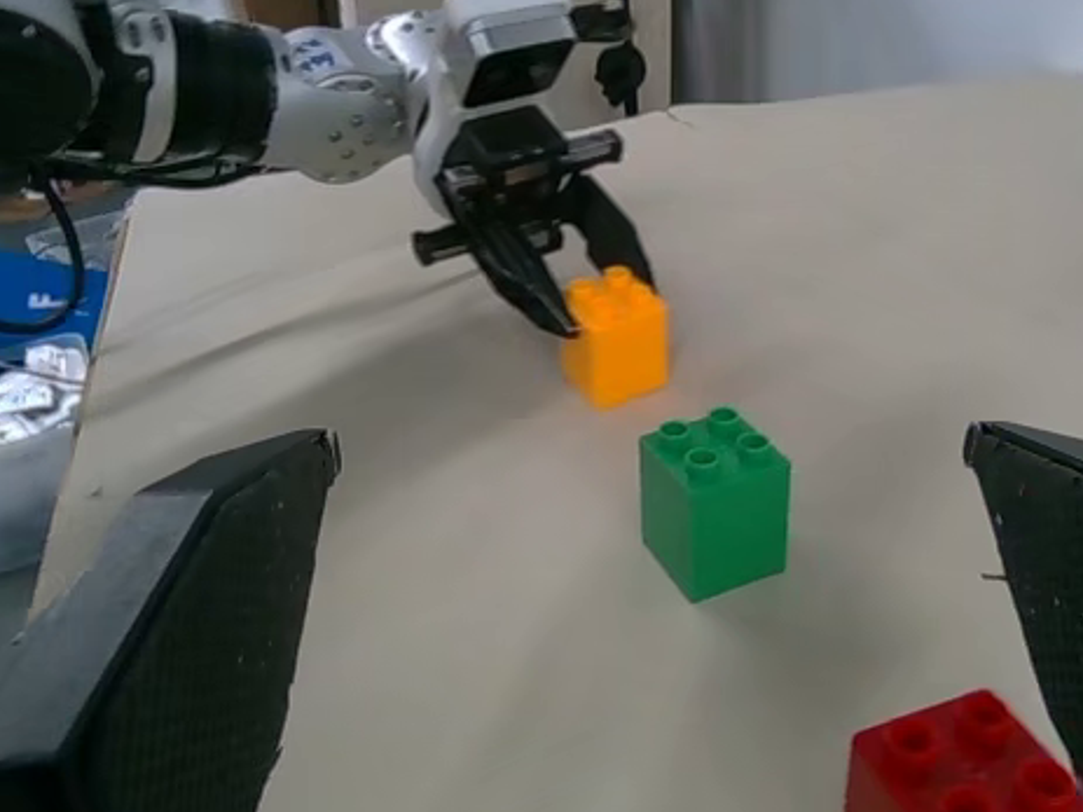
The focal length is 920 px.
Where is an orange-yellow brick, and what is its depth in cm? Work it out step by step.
Position in the image: (614, 361)
Edge pixels: (615, 267), (615, 403)
Apparent size = 403 − 267 = 136 px
Physical size ≈ 5.2 cm
Distance = focal length × physical size / apparent size = 920 × 5.2 / 136 = 35.2 cm
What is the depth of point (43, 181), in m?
0.341
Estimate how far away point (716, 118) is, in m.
0.744
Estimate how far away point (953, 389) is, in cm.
34.4
